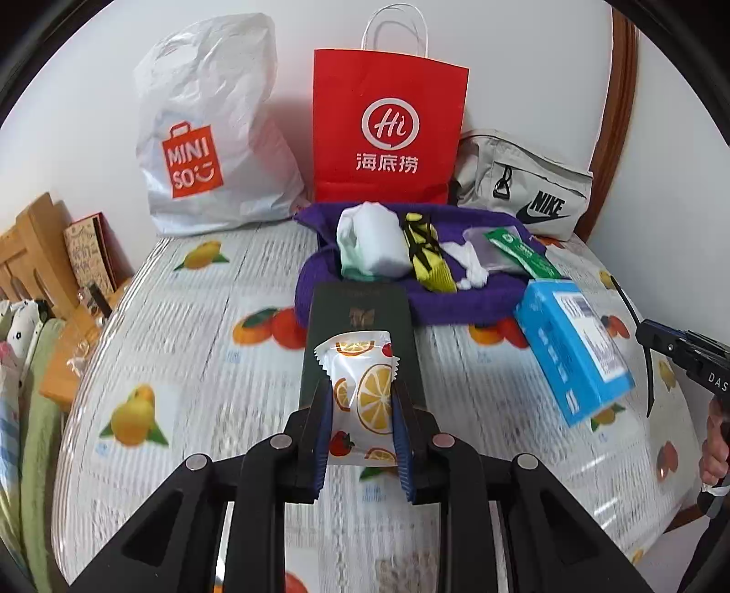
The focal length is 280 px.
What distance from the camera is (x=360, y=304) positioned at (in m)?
0.213

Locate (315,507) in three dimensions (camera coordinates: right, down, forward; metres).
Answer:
(-0.031, 0.134, 0.162)

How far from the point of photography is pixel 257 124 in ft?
0.889

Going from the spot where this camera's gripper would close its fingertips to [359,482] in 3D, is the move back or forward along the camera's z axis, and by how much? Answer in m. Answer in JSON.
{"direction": "forward", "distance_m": 0.048}

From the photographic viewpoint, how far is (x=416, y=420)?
90mm

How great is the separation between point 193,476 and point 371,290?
0.188 meters

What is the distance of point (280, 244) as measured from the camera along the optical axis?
368 mm

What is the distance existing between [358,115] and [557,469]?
1.601 feet

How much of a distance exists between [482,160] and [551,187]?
15.2 centimetres

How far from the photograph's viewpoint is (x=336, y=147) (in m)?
0.365

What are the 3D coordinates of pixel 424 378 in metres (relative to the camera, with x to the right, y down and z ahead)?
(0.058, 0.056, 0.245)

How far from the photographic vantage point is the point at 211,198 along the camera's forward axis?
0.315 meters

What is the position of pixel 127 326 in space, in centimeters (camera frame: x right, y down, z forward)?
(-27.8, 1.1, 24.9)

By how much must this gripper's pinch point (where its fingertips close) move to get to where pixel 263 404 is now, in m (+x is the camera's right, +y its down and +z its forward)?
(-0.079, 0.038, 0.083)

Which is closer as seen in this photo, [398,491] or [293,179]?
[398,491]

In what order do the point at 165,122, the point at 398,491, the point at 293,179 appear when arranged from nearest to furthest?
the point at 398,491
the point at 165,122
the point at 293,179

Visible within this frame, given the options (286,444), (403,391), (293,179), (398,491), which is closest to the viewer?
(286,444)

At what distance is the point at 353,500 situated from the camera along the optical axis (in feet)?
0.553

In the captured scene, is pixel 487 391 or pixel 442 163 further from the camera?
pixel 442 163

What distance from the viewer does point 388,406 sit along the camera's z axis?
11.5 centimetres

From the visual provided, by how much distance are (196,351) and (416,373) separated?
0.677 feet

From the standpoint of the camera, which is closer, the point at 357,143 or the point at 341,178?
the point at 357,143

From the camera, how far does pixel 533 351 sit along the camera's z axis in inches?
10.61

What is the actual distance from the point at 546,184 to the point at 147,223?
0.857 metres

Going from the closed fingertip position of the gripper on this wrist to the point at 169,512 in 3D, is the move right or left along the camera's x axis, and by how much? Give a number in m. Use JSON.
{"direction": "left", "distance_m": 0.050}

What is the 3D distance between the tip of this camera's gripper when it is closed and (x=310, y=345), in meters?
0.069

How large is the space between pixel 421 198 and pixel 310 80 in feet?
0.973
